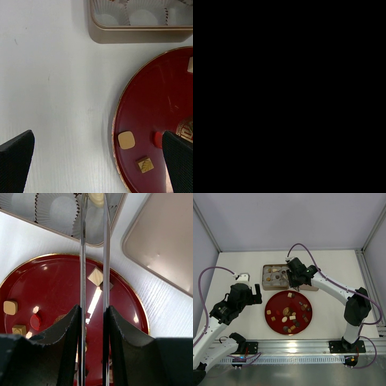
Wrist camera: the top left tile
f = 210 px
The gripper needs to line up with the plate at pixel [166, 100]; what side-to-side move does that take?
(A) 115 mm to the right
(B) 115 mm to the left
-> A
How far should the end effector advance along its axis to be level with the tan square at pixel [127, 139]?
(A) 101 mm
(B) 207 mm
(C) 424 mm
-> A
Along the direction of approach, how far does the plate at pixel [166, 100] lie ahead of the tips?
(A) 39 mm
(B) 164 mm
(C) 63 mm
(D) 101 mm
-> B
